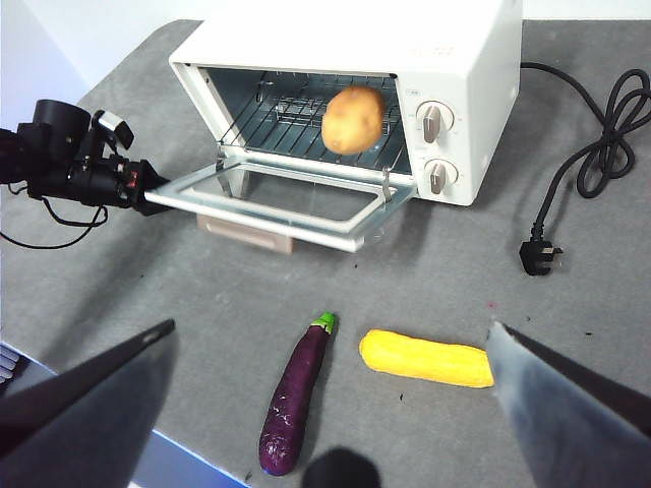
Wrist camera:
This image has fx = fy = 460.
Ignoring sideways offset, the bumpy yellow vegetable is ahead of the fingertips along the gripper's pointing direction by 238 millimeters.
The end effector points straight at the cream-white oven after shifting 108 millimeters to the right and 74 millimeters up.
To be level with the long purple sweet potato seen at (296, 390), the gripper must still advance 238 millimeters.
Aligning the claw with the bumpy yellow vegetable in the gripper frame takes 87 millimeters to the right and 179 millimeters down.
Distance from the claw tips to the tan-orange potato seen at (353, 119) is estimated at 389 millimeters.
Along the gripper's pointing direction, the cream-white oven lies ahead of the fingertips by 312 millimeters.
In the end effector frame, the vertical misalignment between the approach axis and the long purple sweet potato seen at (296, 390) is 215 millimeters down.
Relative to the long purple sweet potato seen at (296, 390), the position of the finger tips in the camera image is higher.
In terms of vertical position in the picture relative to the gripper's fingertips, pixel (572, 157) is further up.
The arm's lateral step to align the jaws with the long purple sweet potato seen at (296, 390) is 34 millimeters to the left.
